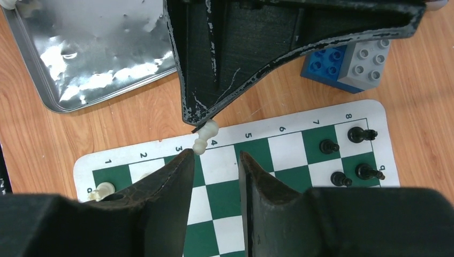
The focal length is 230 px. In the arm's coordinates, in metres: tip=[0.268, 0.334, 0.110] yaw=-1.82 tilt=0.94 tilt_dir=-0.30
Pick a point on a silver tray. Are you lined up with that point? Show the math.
Silver tray: at (80, 64)
Spot straight below the gripper: (213, 149)
Offset right in the picture ≈ -0.140 m
Offset up in the picture ≈ 0.090 m
Picture right, in the arm's axes = (cos(yaw), sin(yaw)) = (cos(-1.82), sin(-1.82)) = (-0.247, -0.969)
Picture up, in the arm's axes = (-sin(yaw), cos(yaw)) = (0.969, -0.247)
Move = offset right * picture right + offset up * picture up = -0.140 * (-0.247, -0.969) + 0.090 * (0.969, -0.247) = (0.122, 0.113) m
New position = tip + move = (0.268, 0.334) + (0.122, 0.113) = (0.390, 0.447) m
Distance to move = sqrt(0.122^2 + 0.113^2) = 0.166 m
Lined up (within 0.02 m)? 0.166 >= 0.02, so no
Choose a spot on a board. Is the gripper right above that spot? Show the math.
Board: at (300, 126)
Spot straight below the gripper: (213, 149)
Offset right in the picture ≈ 0.093 m
Offset up in the picture ≈ 0.025 m
Picture right, in the arm's axes = (cos(yaw), sin(yaw)) = (cos(-1.82), sin(-1.82)) = (-0.247, -0.969)
Picture up, in the arm's axes = (-sin(yaw), cos(yaw)) = (0.969, -0.247)
Move = offset right * picture right + offset up * picture up = 0.093 * (-0.247, -0.969) + 0.025 * (0.969, -0.247) = (0.001, -0.096) m
New position = tip + move = (0.268, 0.334) + (0.001, -0.096) = (0.269, 0.238) m
Distance to move = sqrt(0.001^2 + (-0.096)^2) = 0.096 m
Lined up (within 0.02 m)? 0.096 >= 0.02, so no
